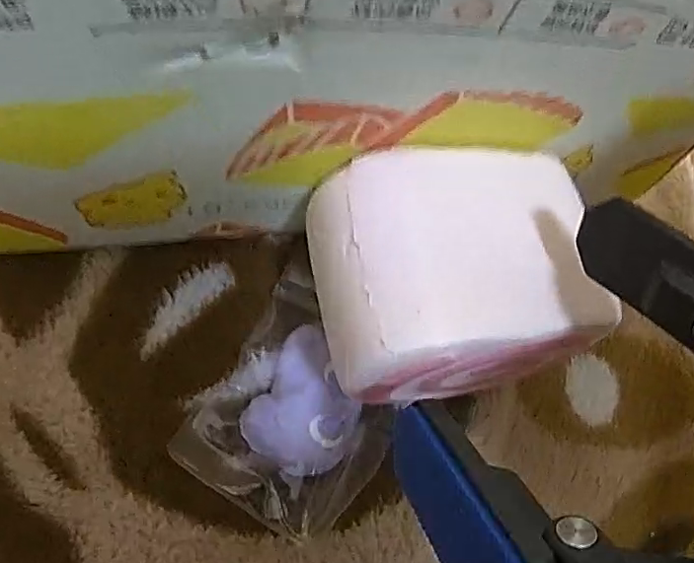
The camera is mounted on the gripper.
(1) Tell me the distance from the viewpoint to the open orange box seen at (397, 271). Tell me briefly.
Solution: No open orange box in view, so I can't say.
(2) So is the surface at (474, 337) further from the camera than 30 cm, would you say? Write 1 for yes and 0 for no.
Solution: 0
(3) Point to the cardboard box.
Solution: (279, 71)
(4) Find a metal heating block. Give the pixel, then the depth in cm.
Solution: I'd need a view that shows the metal heating block, and this one doesn't.
